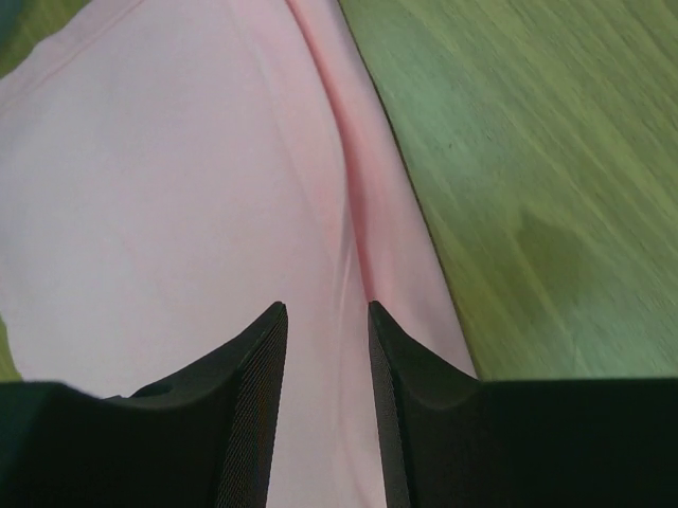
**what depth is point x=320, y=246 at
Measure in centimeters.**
about 22.7 cm

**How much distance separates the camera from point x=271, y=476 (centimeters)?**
about 25.1 cm

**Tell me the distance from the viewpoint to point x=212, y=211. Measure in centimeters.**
about 25.1 cm

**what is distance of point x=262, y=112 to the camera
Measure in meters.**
about 0.234 m

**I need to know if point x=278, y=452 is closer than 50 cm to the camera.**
yep

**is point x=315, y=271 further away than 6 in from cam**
yep

